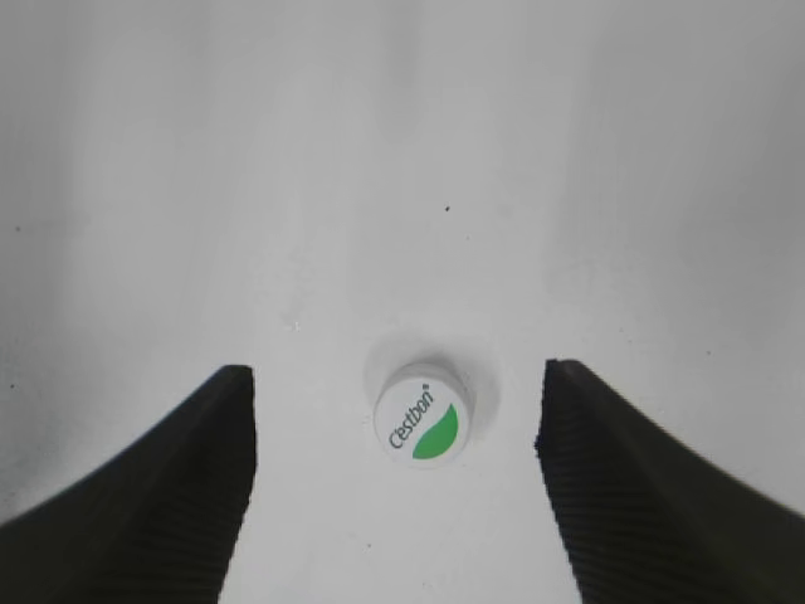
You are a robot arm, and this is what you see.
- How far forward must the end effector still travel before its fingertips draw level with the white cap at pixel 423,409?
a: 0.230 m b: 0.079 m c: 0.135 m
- b
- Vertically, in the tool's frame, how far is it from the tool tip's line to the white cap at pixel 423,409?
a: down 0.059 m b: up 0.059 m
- a
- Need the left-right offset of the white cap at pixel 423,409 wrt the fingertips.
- Right 0.009 m
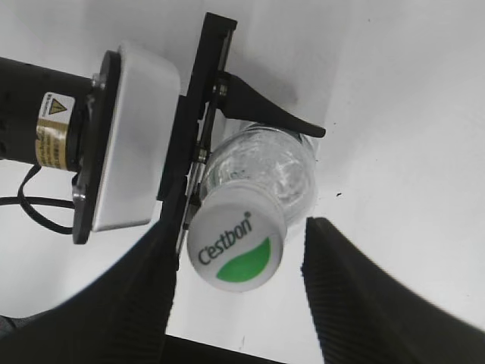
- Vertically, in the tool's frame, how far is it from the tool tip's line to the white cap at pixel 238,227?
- Up 0.008 m
